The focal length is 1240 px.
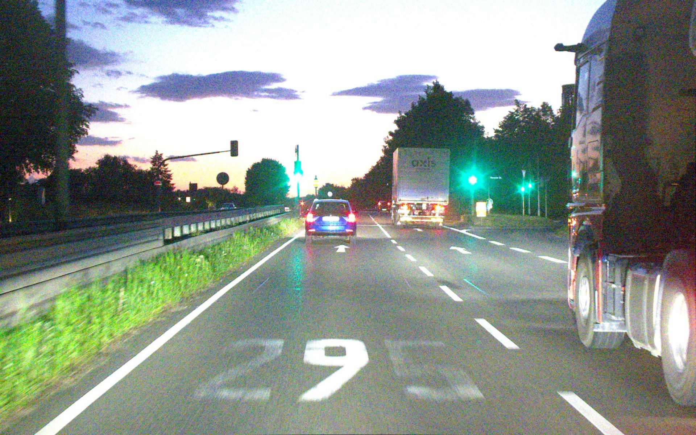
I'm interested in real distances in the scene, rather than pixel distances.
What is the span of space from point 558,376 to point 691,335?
1.95 metres

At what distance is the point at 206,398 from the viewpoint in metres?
9.48

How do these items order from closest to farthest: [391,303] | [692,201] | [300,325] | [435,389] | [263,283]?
1. [435,389]
2. [692,201]
3. [300,325]
4. [391,303]
5. [263,283]

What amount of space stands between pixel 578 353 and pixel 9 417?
613 cm

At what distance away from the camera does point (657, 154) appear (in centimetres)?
1112

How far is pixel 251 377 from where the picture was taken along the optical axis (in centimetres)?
1059

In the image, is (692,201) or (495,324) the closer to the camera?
(692,201)

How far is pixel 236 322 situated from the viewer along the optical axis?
50.0 feet

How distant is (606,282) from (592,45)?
8.18 ft

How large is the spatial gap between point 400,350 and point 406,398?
3130mm

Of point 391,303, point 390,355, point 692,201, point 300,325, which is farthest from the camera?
point 391,303

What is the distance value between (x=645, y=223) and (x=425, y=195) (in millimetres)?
48665

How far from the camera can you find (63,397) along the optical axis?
9.46 m

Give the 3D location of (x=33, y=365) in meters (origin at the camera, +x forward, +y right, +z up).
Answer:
(9.39, -2.36, -1.15)

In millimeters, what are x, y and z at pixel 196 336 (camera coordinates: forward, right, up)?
(13678, -1646, -1346)

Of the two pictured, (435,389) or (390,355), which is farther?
(390,355)

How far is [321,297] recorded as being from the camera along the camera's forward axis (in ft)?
63.1

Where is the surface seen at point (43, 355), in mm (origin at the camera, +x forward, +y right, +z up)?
(9553, -2324, -1091)

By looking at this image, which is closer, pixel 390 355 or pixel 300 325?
pixel 390 355

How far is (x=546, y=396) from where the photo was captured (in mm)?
9719

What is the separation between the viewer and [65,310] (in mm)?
11552

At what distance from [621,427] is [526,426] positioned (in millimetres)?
639

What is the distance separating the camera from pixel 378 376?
10.8m
